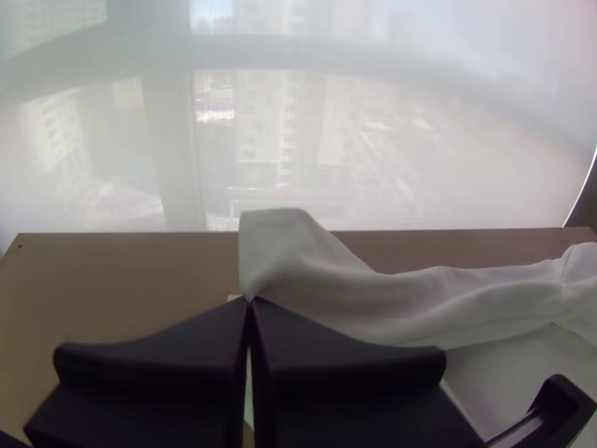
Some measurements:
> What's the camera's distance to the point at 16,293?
about 181 mm
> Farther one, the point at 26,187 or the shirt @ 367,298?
the point at 26,187
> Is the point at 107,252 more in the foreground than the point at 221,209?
yep
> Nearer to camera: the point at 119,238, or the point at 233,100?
the point at 119,238
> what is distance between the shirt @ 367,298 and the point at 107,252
about 256 mm
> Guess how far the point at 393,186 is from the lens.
about 565 mm
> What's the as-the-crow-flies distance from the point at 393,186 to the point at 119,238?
about 499 mm
